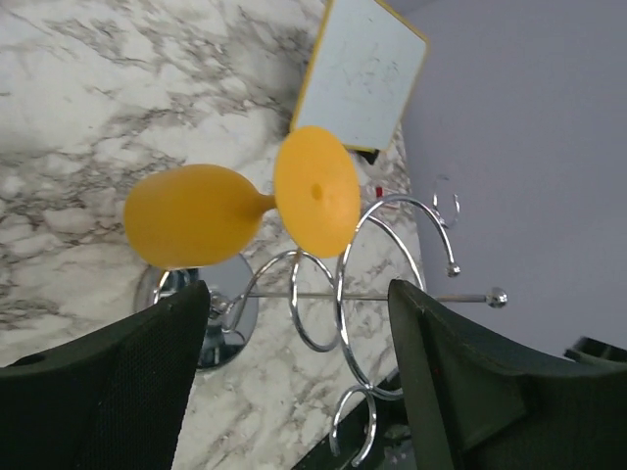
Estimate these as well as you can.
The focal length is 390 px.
From the camera, how far is the point at (406, 163)?
A. 34.8 inches B. 16.7 inches
A.
How far away from the viewer does the point at (199, 121) sit?
A. 10.0 inches B. 5.8 inches C. 17.5 inches D. 3.3 inches
C.
Guess how far the point at (66, 113) is from the lens.
A. 7.5 inches B. 4.3 inches C. 13.2 inches
C.
Give me the depth of the point at (523, 360).
A. 2.8 inches B. 4.7 inches
A.
Give the depth of the point at (315, 163) relative to the camera.
A. 16.9 inches B. 8.5 inches C. 4.3 inches D. 33.5 inches
B.
How far does the camera sit from the point at (233, 205)?
A. 4.5 inches B. 9.8 inches
B.
How far from the camera would you say the point at (144, 114) is?
A. 3.2 inches B. 33.8 inches C. 15.5 inches D. 7.1 inches
C.
